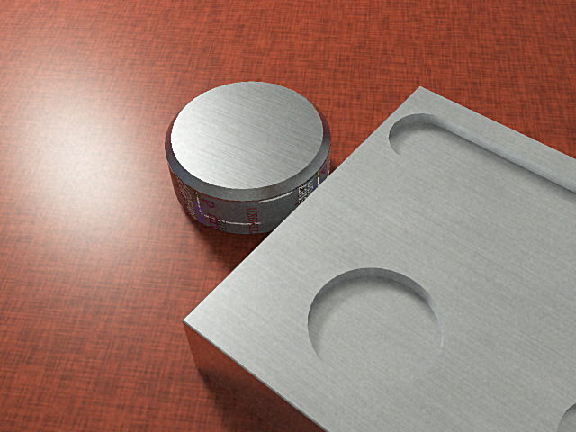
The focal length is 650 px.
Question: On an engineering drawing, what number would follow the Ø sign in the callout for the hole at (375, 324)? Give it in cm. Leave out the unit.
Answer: 5.3

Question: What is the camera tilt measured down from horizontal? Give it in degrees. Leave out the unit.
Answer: 52

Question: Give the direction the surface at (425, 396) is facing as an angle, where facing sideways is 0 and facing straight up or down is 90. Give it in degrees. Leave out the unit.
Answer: 90

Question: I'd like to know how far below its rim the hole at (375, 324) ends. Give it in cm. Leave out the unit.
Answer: 0.6

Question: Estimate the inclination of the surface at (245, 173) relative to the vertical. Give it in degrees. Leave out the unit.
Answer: 90

